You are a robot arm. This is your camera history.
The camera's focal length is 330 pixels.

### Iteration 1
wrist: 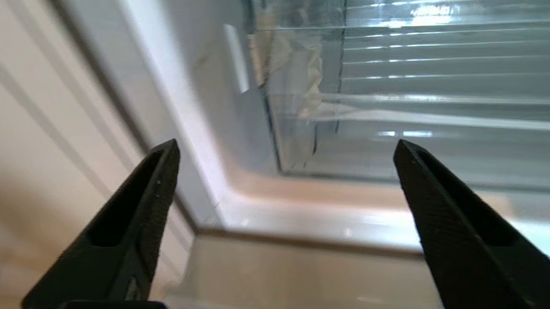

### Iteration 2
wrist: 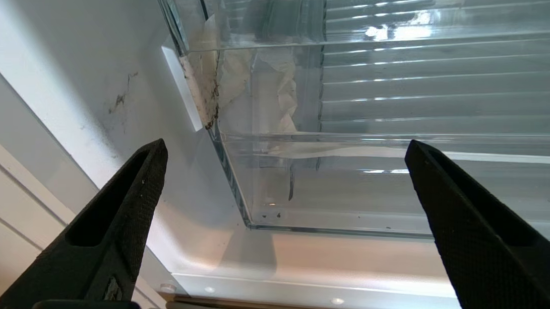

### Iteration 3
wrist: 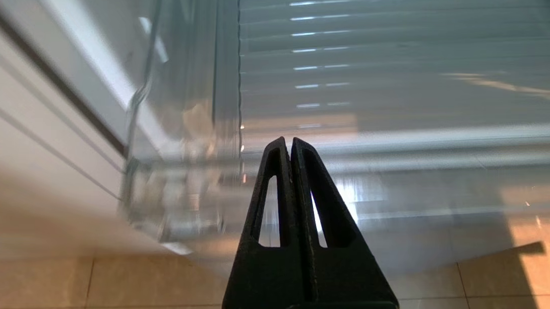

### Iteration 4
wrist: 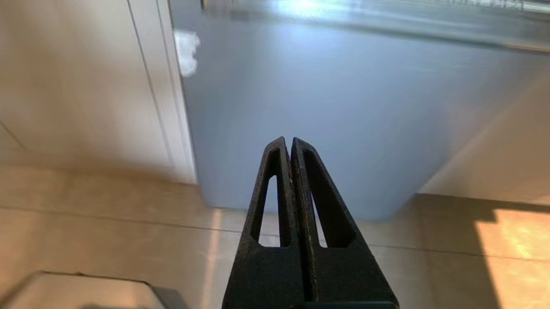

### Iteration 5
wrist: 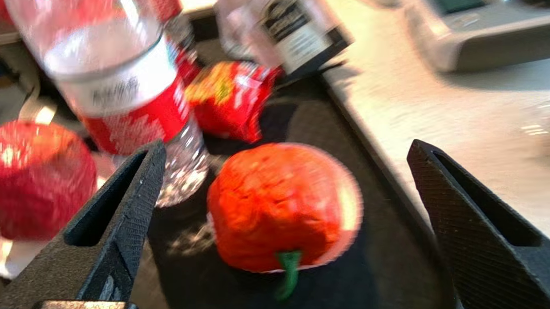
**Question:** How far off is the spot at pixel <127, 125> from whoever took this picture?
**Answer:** 18.8cm

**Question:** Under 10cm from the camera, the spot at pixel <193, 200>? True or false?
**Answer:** false

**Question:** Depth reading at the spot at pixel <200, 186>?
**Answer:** 25.8cm

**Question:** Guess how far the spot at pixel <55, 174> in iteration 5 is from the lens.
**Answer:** 19.4cm

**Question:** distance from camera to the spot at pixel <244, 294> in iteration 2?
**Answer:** 24.0cm

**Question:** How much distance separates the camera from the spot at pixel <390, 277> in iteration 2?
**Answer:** 20.7cm

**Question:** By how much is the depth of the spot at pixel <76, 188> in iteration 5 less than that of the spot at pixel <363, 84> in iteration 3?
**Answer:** 15.1cm

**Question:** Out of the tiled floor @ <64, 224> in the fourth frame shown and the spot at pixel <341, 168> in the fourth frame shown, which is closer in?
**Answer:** the spot at pixel <341, 168> in the fourth frame shown

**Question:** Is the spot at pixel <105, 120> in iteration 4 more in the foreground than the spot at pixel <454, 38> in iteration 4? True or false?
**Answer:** false

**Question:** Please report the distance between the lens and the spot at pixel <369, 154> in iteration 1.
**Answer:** 27.2cm

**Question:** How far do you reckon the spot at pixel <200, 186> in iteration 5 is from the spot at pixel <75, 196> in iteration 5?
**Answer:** 8.7cm

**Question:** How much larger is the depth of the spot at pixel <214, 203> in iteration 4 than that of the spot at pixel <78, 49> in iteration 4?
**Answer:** 39.4cm

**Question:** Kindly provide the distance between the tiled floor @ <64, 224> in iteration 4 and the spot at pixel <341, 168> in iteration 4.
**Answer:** 88.8cm

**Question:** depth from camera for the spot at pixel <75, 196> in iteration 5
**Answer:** 20.6cm

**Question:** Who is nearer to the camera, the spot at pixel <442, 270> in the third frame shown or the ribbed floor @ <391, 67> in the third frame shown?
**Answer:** the ribbed floor @ <391, 67> in the third frame shown

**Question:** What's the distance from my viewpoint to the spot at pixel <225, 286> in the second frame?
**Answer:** 24.0cm

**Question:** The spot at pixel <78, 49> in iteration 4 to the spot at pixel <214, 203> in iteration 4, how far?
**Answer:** 58.5cm

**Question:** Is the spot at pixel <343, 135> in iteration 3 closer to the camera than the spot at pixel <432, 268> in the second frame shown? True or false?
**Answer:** false

